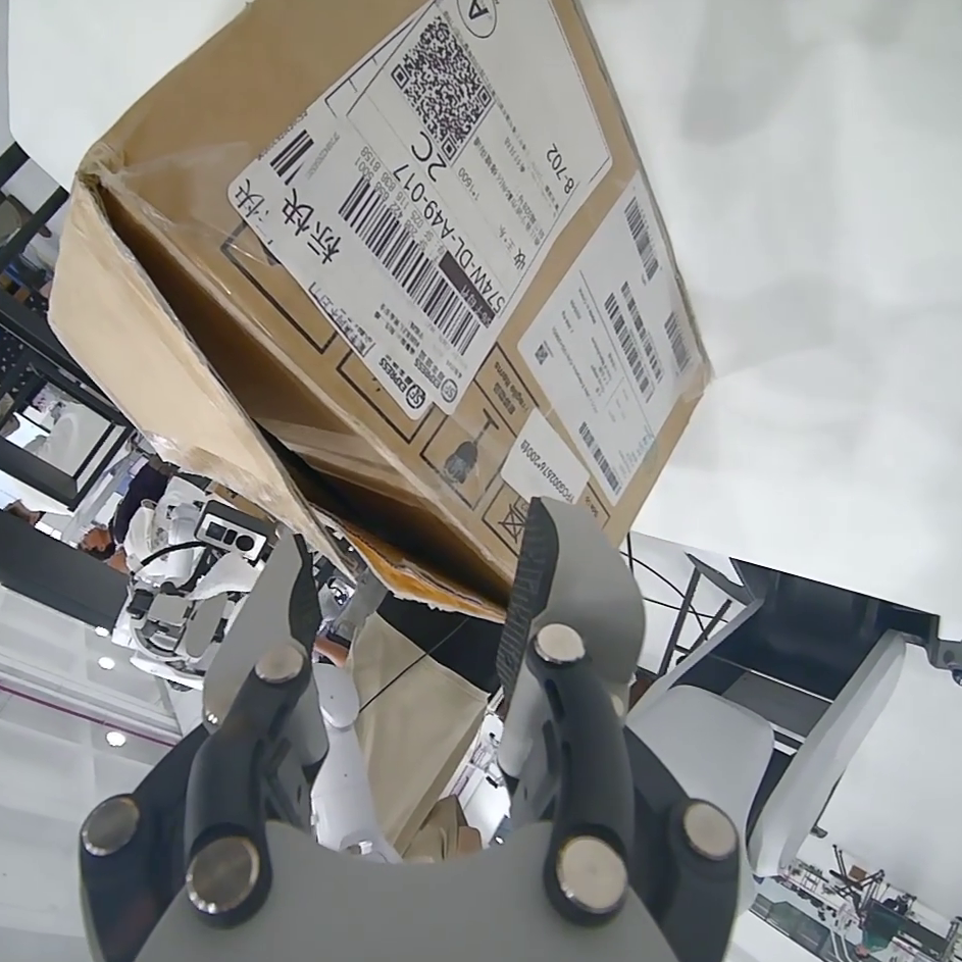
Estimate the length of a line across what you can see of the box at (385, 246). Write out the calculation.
True size ≈ 22.9 cm
Opposite edges: (210, 41), (628, 529)
Apparent size = √((628 − 210)² + (529 − 41)²) = 643 px
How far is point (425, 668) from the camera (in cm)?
101.2
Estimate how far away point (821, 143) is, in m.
0.147
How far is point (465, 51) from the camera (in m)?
0.131
